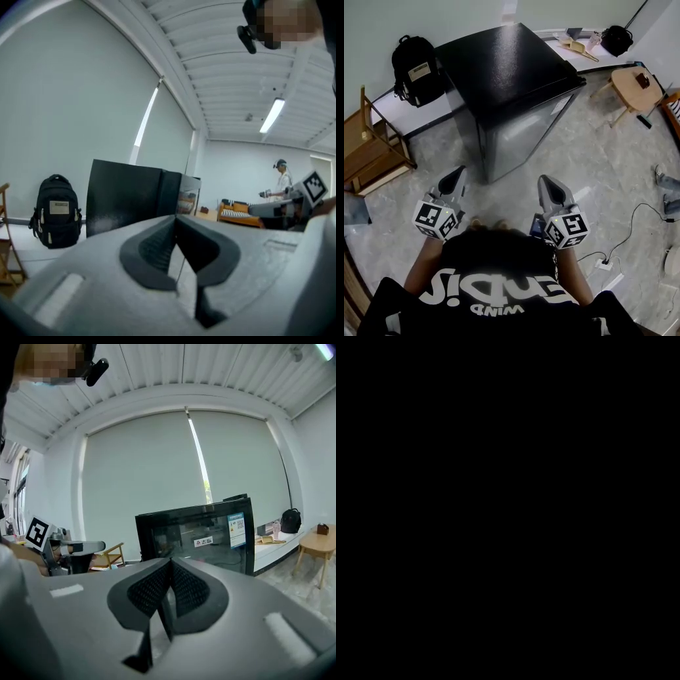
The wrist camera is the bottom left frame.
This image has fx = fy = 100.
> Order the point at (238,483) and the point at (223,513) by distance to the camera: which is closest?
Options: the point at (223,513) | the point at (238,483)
the point at (223,513)
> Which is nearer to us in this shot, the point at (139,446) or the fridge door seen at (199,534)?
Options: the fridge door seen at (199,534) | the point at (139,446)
the fridge door seen at (199,534)
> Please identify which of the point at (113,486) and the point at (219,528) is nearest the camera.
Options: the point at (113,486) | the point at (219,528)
the point at (219,528)
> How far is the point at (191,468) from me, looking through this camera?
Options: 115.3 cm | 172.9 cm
115.3 cm
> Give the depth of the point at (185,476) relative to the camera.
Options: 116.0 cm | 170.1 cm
116.0 cm
